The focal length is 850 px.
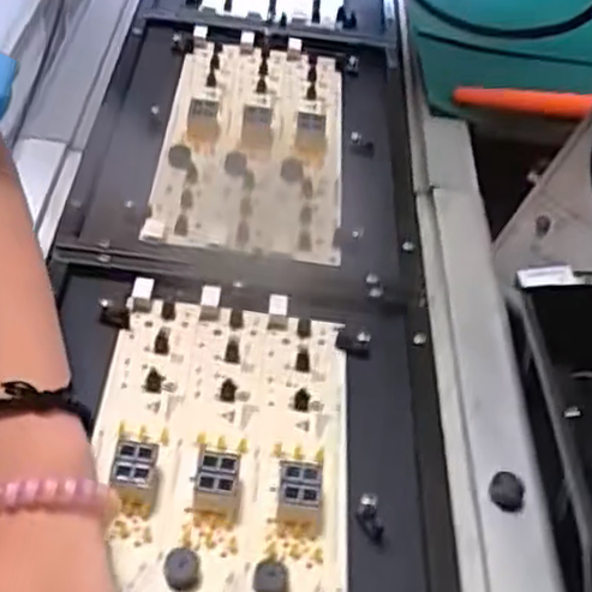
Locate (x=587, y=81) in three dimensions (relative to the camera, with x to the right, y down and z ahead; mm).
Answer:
(268, -198, 800)

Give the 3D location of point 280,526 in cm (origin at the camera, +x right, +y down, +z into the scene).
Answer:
(-0.8, 11.2, 41.6)

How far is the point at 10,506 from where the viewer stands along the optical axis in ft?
1.066

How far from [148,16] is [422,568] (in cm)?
51.1

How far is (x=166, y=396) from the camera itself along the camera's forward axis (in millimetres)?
463

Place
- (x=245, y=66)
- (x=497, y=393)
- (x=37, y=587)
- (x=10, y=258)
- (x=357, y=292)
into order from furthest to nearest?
(x=245, y=66) > (x=357, y=292) > (x=497, y=393) > (x=10, y=258) > (x=37, y=587)

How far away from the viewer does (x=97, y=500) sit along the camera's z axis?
33.9 centimetres

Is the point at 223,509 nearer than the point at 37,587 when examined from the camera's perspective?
No

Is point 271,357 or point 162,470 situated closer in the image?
point 162,470

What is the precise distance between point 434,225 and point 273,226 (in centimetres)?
12.2

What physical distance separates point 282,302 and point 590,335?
0.604ft

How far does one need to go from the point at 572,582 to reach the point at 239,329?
8.67 inches

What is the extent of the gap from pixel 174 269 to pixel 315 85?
0.256m

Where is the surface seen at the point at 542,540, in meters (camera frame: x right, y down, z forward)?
(0.116, 0.116, 0.414)

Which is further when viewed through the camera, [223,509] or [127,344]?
[127,344]

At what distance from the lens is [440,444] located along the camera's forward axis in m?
0.462

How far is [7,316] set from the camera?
386 millimetres

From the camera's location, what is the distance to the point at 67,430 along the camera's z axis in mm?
354

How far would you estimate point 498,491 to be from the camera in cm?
43.4

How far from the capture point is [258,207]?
59.0cm

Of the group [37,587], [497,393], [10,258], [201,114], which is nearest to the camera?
[37,587]

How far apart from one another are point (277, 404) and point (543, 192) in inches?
10.13

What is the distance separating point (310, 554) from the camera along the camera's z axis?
40.8cm
